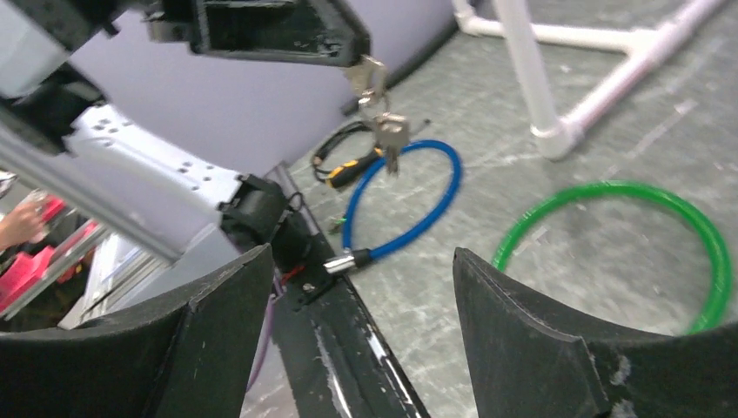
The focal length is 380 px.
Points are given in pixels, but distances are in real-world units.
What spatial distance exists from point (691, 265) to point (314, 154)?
59.9 cm

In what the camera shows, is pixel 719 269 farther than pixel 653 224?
No

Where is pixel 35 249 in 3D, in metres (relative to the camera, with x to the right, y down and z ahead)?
(-1.088, 0.135, 1.193)

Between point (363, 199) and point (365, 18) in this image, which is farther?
point (365, 18)

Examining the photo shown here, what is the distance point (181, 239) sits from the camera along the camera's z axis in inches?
31.51

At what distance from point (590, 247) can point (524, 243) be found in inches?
2.52

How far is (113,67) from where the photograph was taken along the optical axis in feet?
2.022

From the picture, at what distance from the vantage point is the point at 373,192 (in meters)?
0.598

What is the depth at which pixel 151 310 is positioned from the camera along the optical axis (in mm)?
83

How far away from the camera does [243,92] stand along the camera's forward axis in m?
0.717

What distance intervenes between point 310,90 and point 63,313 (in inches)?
43.70

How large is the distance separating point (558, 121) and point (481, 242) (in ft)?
0.524

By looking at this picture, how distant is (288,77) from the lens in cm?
73.8

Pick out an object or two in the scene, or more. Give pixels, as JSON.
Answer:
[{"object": "blue cable", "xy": [418, 205]}]

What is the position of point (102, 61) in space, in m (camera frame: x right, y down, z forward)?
(-0.445, -0.237, 0.607)

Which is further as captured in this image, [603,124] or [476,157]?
[476,157]

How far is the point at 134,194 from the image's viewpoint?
72.1 centimetres

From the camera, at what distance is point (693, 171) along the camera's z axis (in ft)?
1.193
